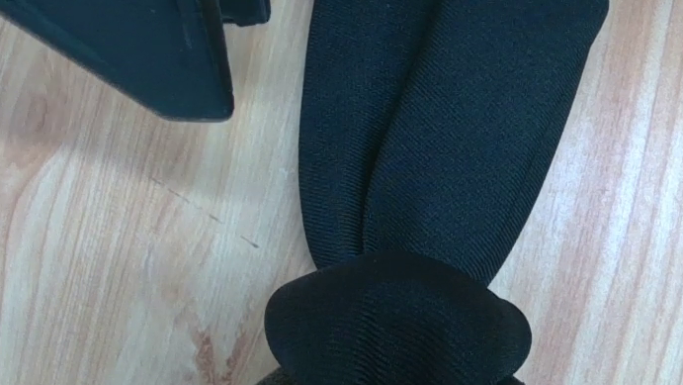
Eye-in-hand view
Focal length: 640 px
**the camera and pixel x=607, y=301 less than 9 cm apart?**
No

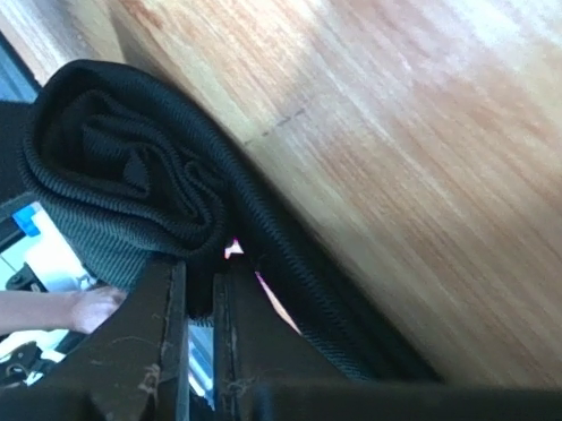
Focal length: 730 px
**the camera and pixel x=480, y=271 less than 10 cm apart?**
Yes

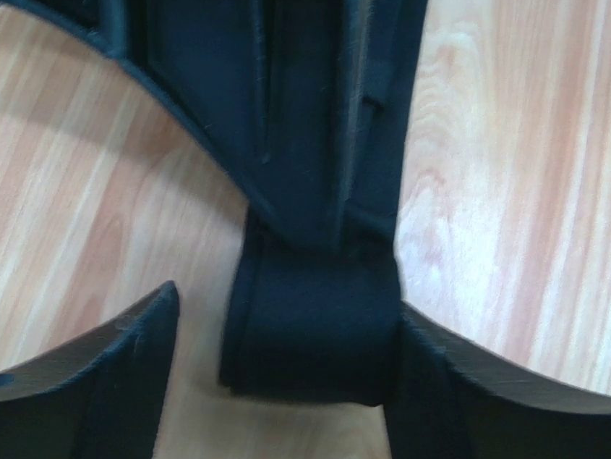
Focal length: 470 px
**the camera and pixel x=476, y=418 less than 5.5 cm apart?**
No

